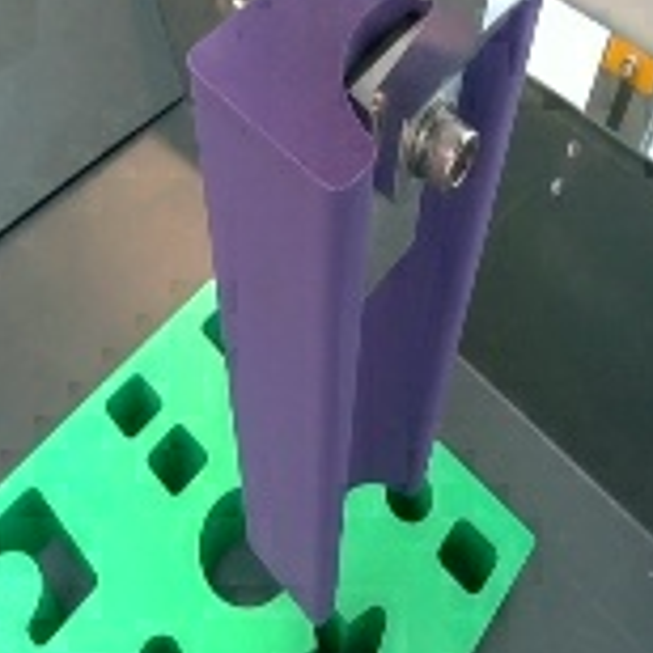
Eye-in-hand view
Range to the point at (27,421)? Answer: Roughly 43 centimeters from the viewpoint.
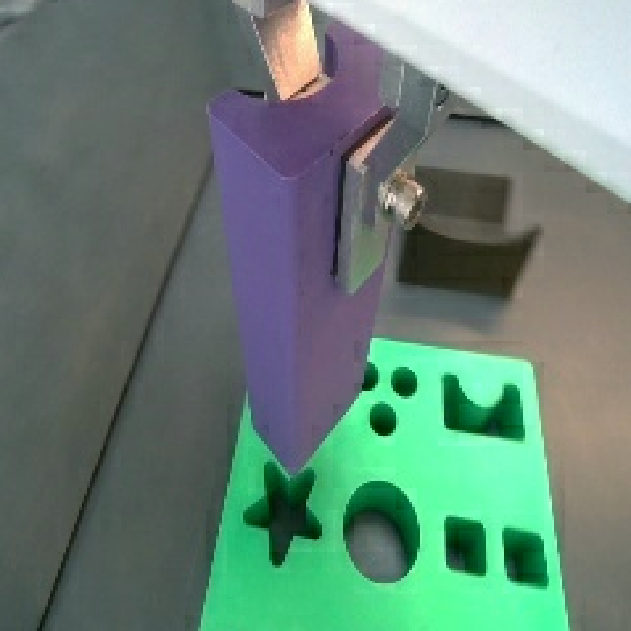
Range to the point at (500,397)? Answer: Roughly 34 centimeters from the viewpoint.
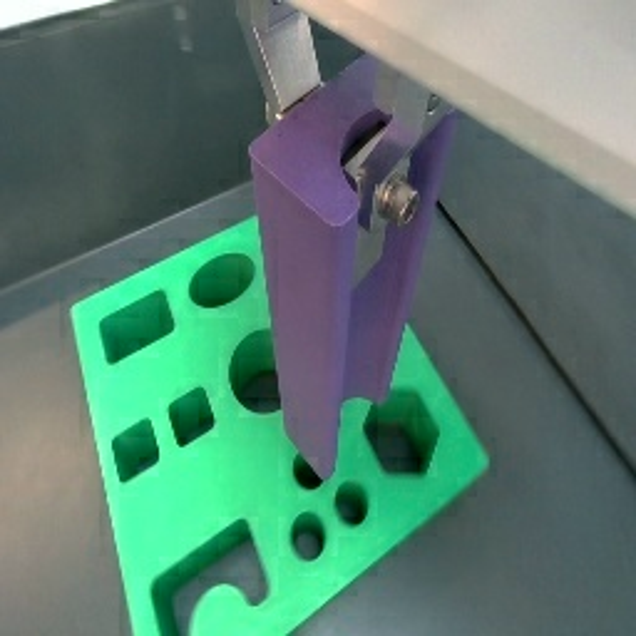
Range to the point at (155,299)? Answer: Roughly 32 centimeters from the viewpoint.
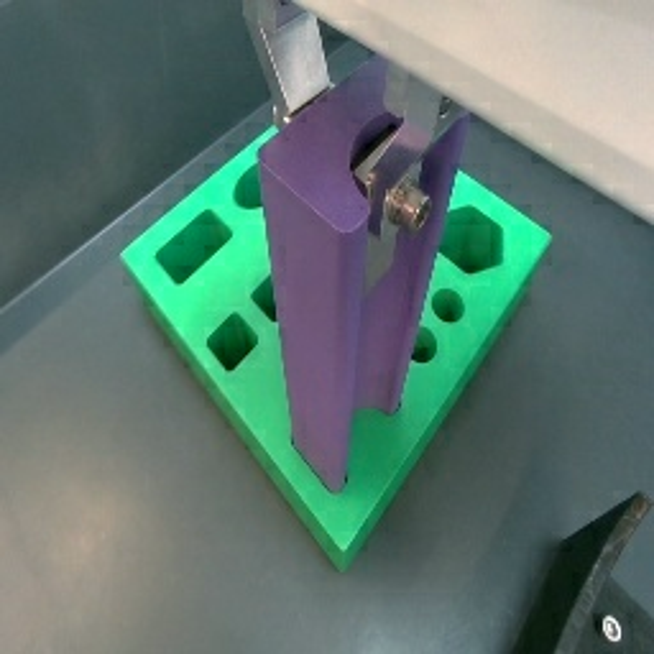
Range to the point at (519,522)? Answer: Roughly 26 centimeters from the viewpoint.
